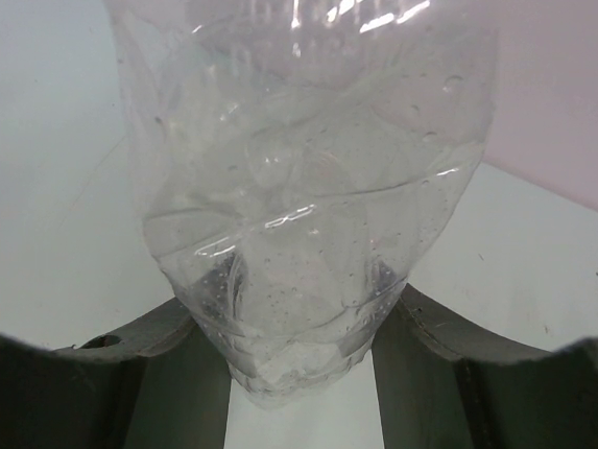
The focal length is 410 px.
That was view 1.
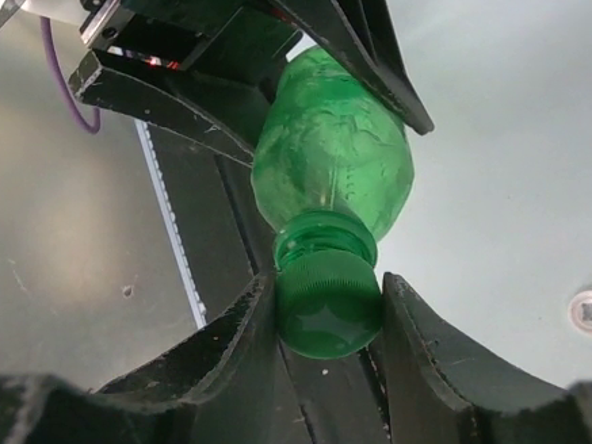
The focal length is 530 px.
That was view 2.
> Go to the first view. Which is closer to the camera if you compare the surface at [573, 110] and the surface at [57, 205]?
The surface at [57, 205] is closer.
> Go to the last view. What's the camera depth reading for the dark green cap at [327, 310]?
Around 0.134 m.
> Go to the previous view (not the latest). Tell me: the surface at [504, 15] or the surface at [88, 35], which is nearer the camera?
The surface at [504, 15] is closest.
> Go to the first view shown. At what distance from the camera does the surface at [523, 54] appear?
0.468 m, roughly.
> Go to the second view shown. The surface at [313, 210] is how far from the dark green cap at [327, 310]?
About 0.050 m.
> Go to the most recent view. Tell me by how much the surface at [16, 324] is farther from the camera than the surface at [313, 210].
Close to 0.373 m.
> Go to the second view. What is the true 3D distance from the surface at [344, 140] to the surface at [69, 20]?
Roughly 0.115 m in a straight line.
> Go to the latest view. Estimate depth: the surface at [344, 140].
0.187 m from the camera.
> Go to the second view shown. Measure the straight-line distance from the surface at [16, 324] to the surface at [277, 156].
About 0.466 m.
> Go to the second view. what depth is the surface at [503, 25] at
Looks like 0.393 m.
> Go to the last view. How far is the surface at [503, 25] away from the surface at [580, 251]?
About 0.180 m apart.
